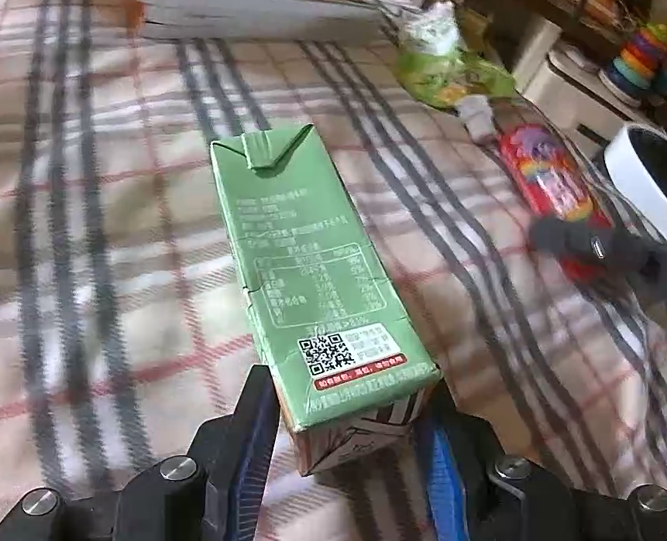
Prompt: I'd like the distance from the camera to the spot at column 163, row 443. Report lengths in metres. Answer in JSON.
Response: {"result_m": 0.124}

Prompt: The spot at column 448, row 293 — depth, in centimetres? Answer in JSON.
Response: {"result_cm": 18.5}

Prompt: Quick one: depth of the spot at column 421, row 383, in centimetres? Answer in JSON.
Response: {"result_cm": 9.2}

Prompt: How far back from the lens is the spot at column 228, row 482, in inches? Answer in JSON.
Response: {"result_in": 3.0}

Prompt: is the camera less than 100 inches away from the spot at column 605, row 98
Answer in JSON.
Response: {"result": true}

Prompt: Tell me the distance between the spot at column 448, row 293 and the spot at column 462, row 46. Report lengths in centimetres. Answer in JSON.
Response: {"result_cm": 19.2}

